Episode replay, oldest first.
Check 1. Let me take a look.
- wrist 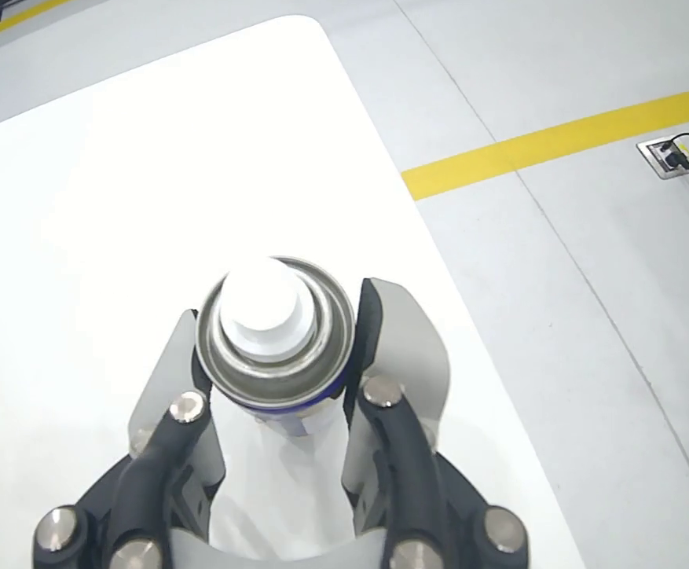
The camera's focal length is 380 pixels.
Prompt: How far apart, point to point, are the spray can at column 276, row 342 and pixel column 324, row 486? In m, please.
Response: 0.123 m

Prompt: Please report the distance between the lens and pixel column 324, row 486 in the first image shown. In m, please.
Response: 0.177 m

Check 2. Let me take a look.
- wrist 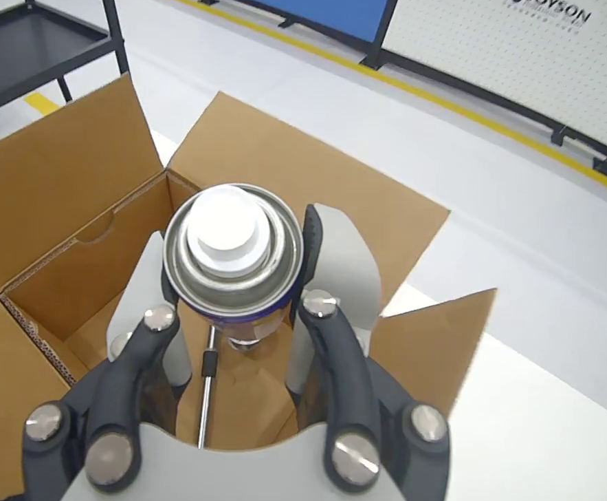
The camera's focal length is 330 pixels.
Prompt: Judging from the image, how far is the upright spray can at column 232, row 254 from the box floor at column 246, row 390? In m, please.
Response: 0.384 m

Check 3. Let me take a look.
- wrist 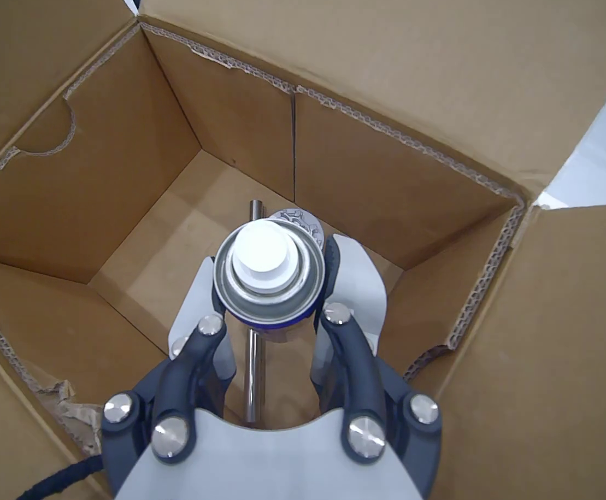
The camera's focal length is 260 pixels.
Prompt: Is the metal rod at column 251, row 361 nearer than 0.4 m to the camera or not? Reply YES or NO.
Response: YES

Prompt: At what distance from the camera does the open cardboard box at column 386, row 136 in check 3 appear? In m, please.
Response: 0.153 m

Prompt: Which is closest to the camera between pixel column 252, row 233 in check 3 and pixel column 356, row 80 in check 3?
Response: pixel column 252, row 233 in check 3

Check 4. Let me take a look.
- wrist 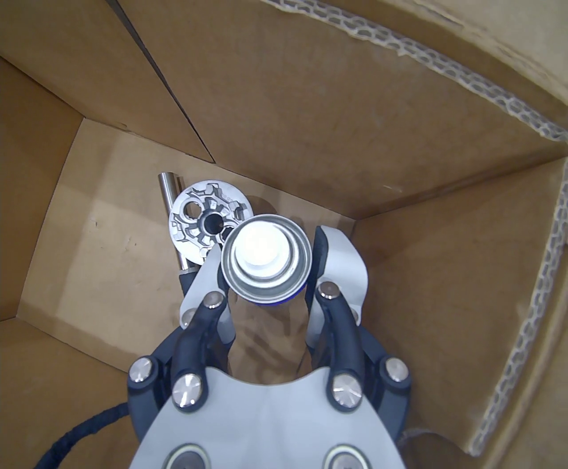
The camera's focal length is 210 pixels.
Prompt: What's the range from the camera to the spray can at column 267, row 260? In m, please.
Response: 0.090 m

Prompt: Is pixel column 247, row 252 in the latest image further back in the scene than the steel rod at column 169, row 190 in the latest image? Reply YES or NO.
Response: NO

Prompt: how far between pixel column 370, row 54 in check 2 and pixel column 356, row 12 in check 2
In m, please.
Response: 0.278 m

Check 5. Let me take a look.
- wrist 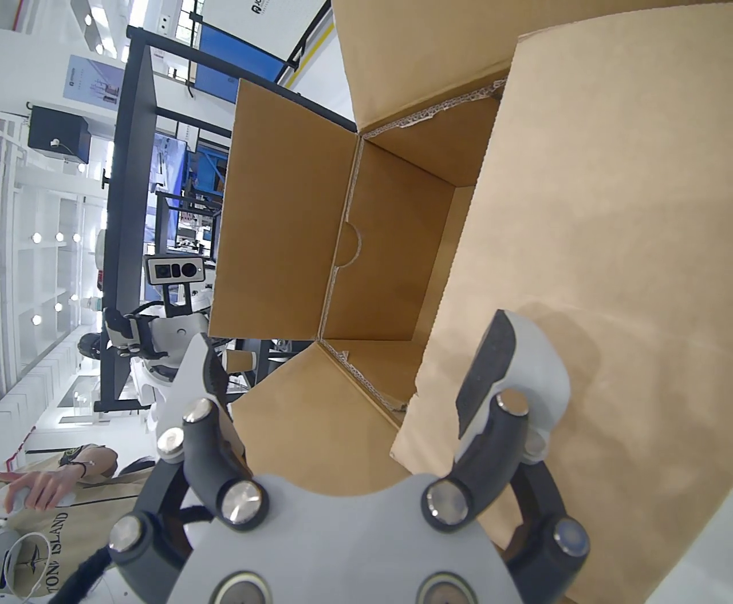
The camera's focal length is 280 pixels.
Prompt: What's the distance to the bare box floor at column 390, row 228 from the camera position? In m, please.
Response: 0.346 m

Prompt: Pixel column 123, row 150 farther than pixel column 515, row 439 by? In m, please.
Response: 0.452 m

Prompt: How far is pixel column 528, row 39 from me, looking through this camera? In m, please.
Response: 0.120 m

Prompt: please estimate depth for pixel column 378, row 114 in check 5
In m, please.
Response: 0.227 m

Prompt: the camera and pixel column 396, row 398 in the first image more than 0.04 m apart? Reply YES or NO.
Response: YES

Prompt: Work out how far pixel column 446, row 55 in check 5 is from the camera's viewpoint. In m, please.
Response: 0.155 m

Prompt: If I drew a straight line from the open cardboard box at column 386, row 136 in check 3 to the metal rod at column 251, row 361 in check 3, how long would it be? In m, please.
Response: 0.219 m

